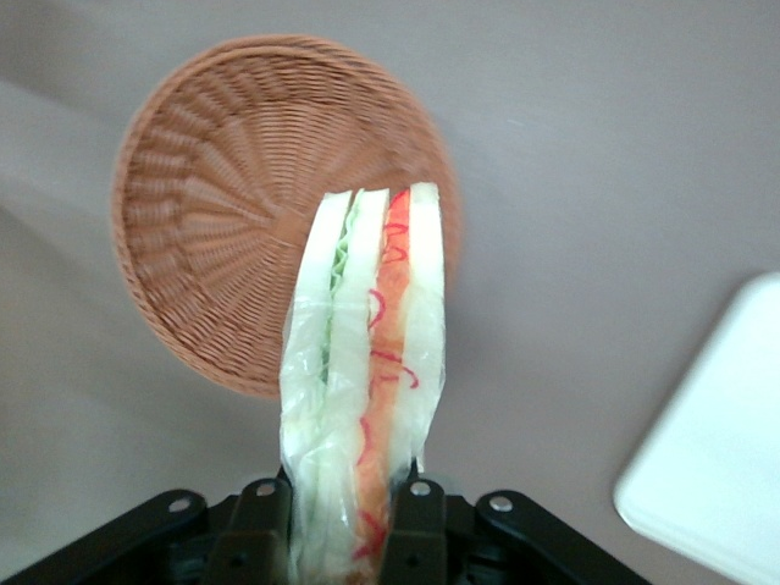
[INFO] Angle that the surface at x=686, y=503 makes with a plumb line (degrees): 89 degrees
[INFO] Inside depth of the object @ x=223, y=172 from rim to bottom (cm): 5 cm
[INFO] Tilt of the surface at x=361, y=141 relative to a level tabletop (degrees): 2 degrees
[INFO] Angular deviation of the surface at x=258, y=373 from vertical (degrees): 34 degrees
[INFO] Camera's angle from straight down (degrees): 11 degrees
